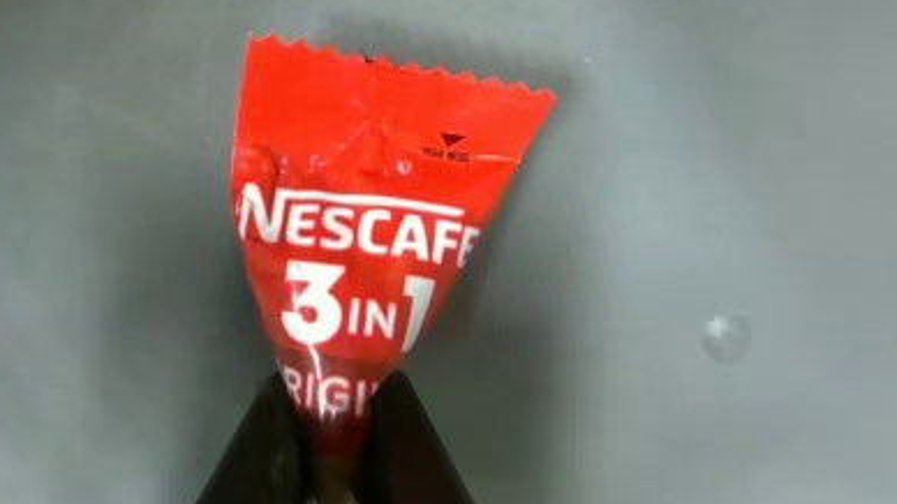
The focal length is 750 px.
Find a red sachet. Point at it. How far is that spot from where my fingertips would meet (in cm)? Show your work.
Where the fingertips would meet: at (338, 413), depth ≈ 9.5 cm
Red sachet: at (377, 149), depth ≈ 8.8 cm
Ahead = object depth - fingertip depth = 8.8 - 9.5 = -0.7 cm
Right of the fingertips ≈ 0.5 cm
Down from the fingertips ≈ -3.4 cm
Distance = √(ahead² + right² + down²) = √((-0.7)² + 0.5² + (-3.4)²) = 3.5 cm
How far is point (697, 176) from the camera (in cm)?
9.7
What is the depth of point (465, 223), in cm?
9.0
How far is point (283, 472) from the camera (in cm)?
7.0
